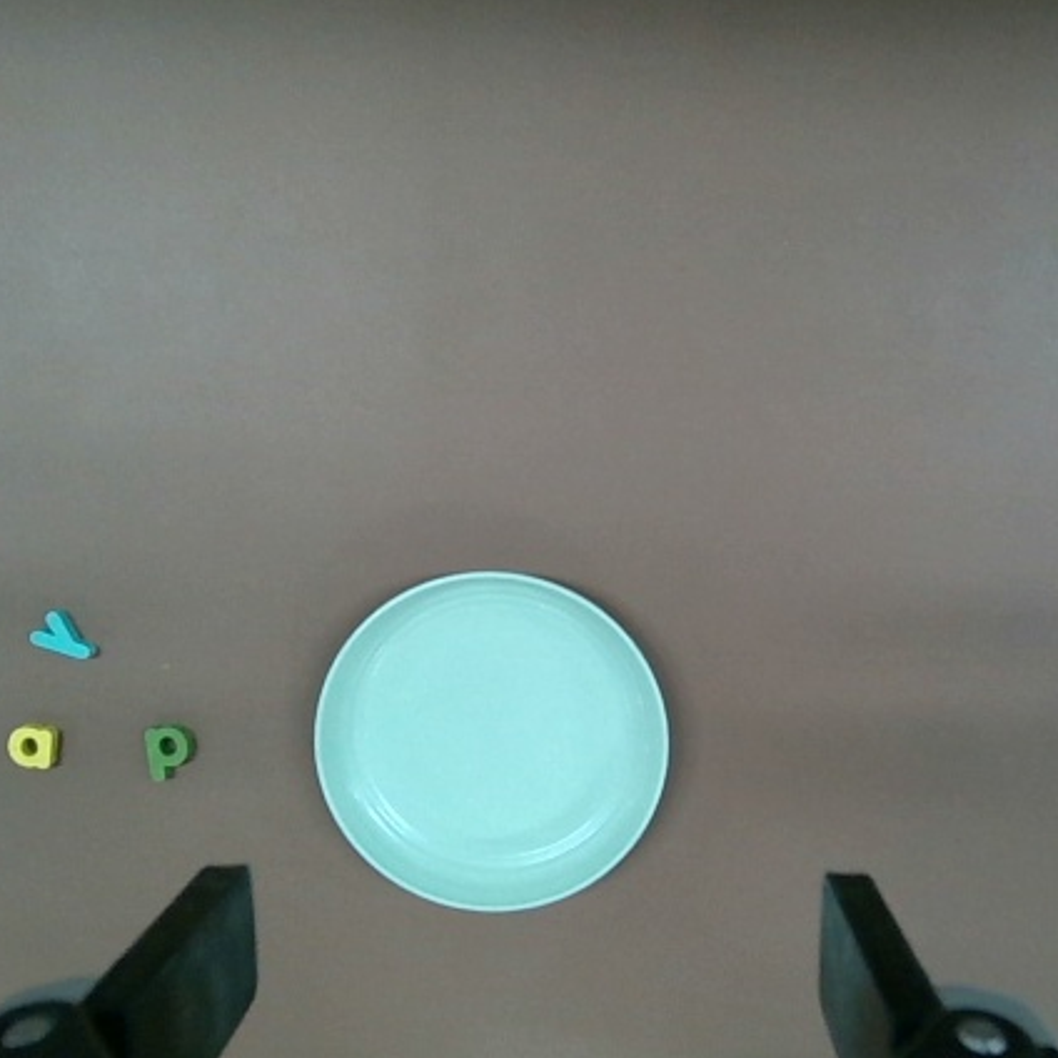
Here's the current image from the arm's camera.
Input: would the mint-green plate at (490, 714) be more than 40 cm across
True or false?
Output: False.
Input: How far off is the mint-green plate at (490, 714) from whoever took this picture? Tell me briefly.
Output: Roughly 56.0 cm.
